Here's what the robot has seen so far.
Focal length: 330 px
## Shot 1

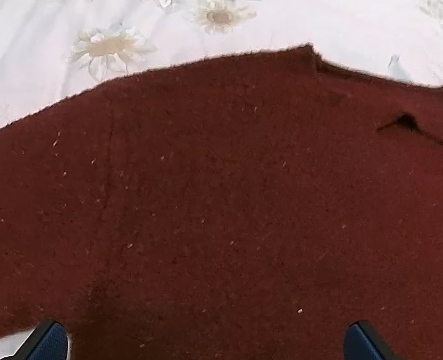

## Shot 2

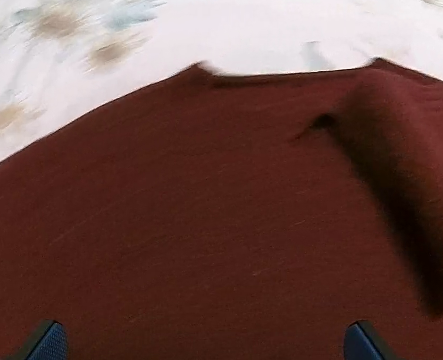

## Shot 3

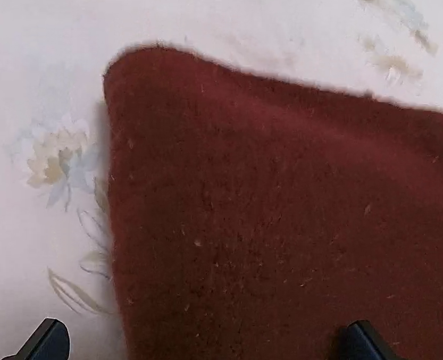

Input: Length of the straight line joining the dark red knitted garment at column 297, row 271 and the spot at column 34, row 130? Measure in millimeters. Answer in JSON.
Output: {"value_mm": 168}
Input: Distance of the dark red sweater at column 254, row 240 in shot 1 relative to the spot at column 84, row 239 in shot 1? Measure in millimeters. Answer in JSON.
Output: {"value_mm": 95}
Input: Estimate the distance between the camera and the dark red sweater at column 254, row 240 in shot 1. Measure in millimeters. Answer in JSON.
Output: {"value_mm": 179}
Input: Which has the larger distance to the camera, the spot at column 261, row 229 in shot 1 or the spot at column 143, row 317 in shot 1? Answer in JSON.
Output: {"value": "spot at column 261, row 229 in shot 1"}
